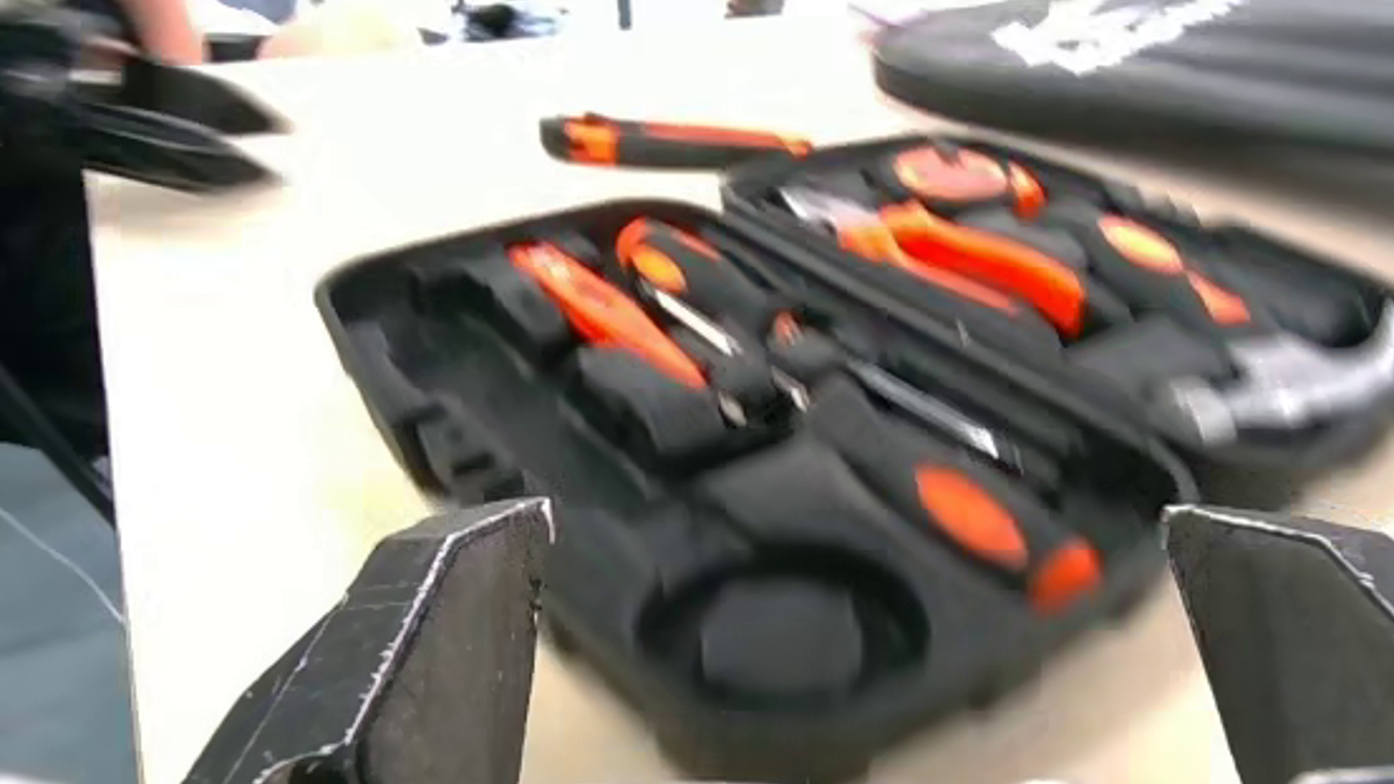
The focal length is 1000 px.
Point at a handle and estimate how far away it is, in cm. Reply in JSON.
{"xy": [573, 137], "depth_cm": 48.2}
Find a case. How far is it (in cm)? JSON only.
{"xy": [792, 565], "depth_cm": 21.5}
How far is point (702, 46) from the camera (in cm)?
72.0
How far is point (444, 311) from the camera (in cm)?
32.9
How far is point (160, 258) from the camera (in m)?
0.386
